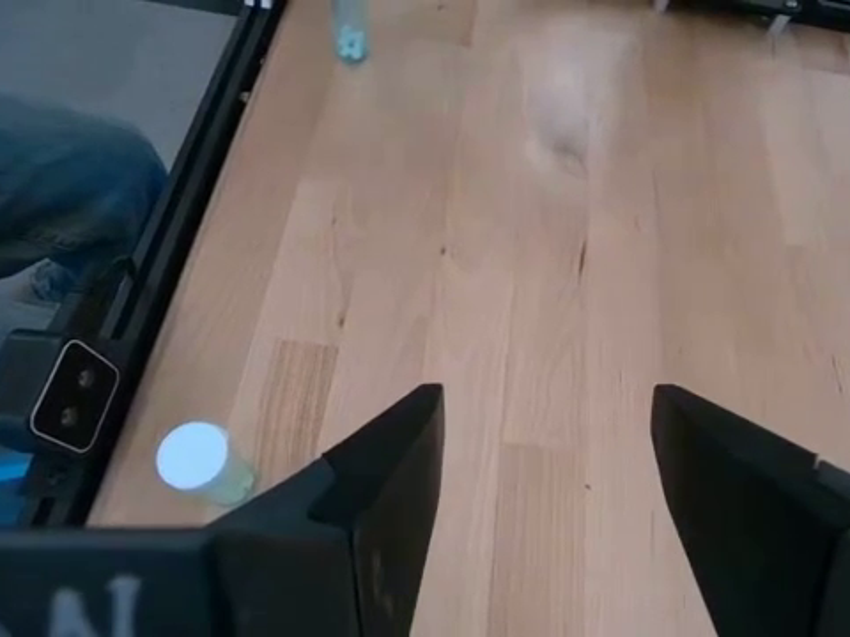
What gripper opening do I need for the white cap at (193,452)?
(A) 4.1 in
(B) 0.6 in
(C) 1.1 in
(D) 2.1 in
(C)
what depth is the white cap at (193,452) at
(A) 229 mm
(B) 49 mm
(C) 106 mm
(A)
